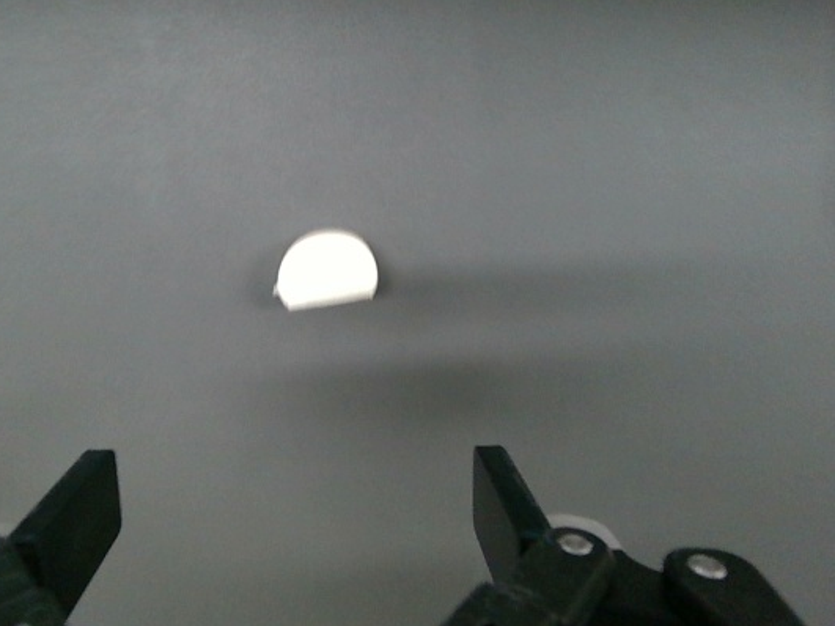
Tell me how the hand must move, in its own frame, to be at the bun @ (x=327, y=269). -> Right 4 millimeters, up 35 millimeters, forward 222 millimeters.
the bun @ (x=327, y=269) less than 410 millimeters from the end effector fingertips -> Yes.
